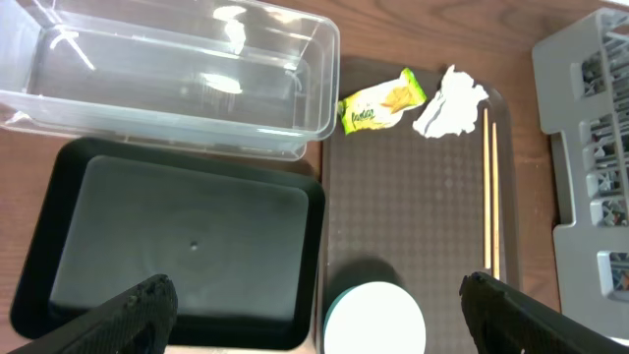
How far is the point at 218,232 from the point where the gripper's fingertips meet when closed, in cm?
29.1

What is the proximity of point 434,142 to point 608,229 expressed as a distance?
256 mm

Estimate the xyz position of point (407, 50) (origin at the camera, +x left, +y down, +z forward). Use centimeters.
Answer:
(-13.6, -19.0, 47.8)

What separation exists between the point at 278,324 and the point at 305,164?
0.19 m

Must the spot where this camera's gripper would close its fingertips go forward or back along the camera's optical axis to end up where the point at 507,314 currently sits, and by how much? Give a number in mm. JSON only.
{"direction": "back", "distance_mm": 23}

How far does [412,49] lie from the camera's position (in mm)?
481

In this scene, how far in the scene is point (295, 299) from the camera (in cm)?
37.3

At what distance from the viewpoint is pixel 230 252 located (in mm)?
363

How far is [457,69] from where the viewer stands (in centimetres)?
49.8

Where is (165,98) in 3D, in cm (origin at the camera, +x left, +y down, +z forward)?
(17.7, -9.2, 37.2)

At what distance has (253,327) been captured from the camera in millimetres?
356

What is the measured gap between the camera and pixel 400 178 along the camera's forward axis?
0.44 metres

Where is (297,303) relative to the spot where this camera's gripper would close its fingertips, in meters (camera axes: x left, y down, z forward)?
(0.022, 0.114, 0.277)

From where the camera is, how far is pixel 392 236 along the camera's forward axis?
1.378ft

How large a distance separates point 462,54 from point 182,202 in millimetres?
468

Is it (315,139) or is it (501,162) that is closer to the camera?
(315,139)

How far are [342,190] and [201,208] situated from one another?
172 millimetres

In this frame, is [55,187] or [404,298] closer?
[55,187]

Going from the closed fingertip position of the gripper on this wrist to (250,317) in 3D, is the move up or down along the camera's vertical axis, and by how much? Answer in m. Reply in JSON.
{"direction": "down", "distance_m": 0.123}

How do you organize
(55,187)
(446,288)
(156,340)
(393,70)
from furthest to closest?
(393,70), (446,288), (55,187), (156,340)

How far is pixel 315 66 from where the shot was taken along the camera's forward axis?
1.239 feet

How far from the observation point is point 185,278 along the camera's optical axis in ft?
1.13

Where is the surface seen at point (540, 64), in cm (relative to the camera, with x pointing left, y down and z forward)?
(-37.6, -19.0, 53.3)

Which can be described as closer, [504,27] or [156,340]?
[156,340]

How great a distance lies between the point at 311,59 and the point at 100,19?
0.24 m

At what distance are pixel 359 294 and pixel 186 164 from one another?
245 mm

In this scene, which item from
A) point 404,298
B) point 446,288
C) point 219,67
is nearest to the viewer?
point 404,298
